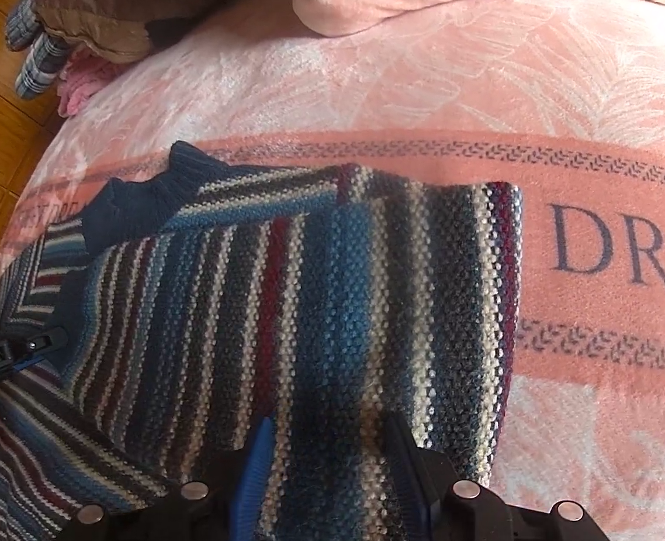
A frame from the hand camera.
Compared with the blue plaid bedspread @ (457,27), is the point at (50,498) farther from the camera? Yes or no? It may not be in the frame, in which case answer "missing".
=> missing
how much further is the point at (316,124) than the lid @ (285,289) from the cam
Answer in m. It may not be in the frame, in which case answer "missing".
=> missing
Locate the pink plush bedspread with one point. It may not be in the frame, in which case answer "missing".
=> (620,429)
